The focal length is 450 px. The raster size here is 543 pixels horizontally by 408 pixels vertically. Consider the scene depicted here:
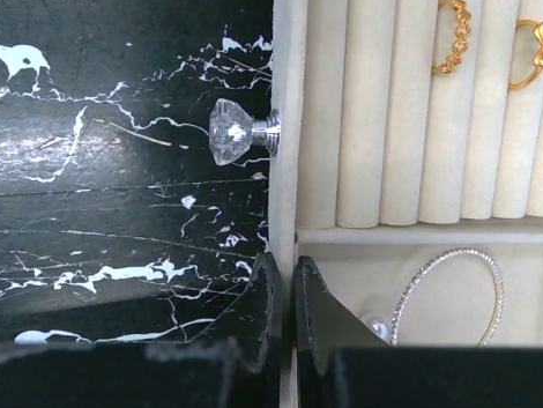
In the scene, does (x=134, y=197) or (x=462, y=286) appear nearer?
(x=462, y=286)

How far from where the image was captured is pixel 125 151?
0.691ft

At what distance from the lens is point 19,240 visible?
0.21 m

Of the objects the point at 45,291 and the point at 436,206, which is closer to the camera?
the point at 436,206

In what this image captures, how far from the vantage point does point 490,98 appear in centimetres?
14.9

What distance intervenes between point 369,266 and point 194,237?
0.333ft

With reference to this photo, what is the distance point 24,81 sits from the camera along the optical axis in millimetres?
195

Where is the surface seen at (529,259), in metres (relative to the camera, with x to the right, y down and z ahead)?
(0.097, 0.021, 0.164)

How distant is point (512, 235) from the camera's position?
0.490 ft

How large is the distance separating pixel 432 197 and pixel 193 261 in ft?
0.42

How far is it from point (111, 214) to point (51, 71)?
0.07 meters

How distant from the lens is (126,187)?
0.704 feet

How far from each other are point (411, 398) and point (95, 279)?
0.687 ft

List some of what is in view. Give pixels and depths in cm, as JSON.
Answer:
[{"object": "tray", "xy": [285, 61], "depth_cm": 12.2}]

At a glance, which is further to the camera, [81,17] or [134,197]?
[134,197]

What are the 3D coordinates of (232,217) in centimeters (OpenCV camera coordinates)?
(-1.9, 0.7, 23.0)

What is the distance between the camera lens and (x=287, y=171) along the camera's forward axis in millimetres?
121

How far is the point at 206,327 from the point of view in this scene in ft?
0.29
